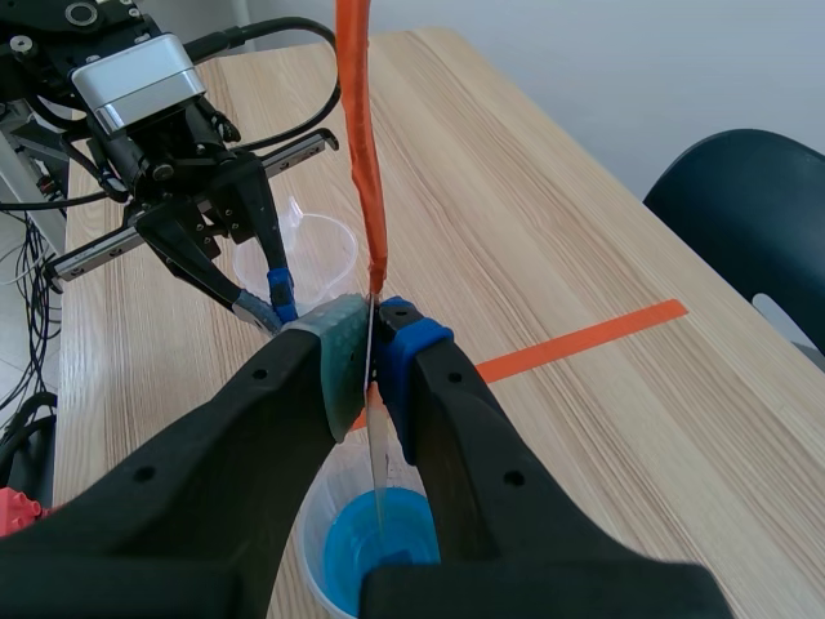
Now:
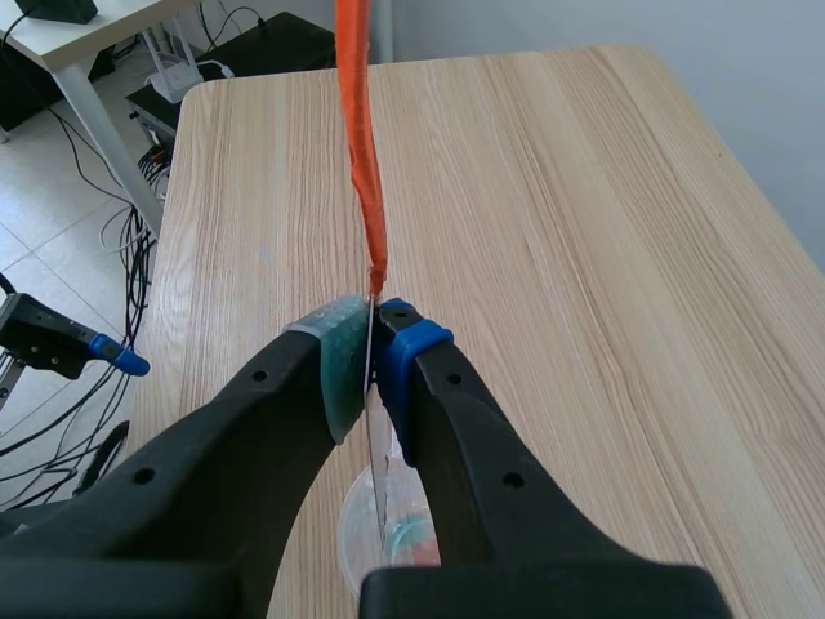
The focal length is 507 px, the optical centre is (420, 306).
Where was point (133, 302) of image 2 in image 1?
[36, 331]
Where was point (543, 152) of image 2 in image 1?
[376, 96]
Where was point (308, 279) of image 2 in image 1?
hidden
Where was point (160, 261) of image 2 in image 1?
[73, 193]
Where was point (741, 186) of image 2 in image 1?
[520, 101]
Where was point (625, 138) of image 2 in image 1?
[436, 82]
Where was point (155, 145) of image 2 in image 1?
[44, 175]
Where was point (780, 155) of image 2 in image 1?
[574, 110]
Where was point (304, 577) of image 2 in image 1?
[220, 353]
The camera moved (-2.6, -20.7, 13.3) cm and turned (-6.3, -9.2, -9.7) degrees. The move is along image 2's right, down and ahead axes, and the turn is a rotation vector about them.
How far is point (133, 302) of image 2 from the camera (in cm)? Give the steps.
Same point in image 1: (36, 331)
Lens distortion: small
With the camera's turn undone = (36, 331) rotated by (6.3, 9.2, 9.7) degrees = (154, 223)
Shift in y = 223 - 302 = -79 px
Pixels from centre = 223 - 306 = -83 px
Depth = (focal length * move down - pixels from centre * move ahead) / shift = (507 * (-20.7) - (-83) * 13.3) / (-79) = (-10494.9 - (-1103.9)) / (-79) = -9391 / (-79) = 118.9 cm
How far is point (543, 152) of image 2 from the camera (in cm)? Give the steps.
Same point in image 1: (376, 96)
Lens distortion: small
With the camera's turn undone = (376, 96) rotated by (6.3, 9.2, 9.7) degrees = (500, 29)
Shift in y = 29 - 152 = -123 px
Pixels from centre = 29 - 306 = -277 px
Depth = (focal length * move down - pixels from centre * move ahead) / shift = (507 * (-20.7) - (-277) * 13.3) / (-123) = (-10494.9 - (-3684.1)) / (-123) = -6810.8 / (-123) = 55.4 cm
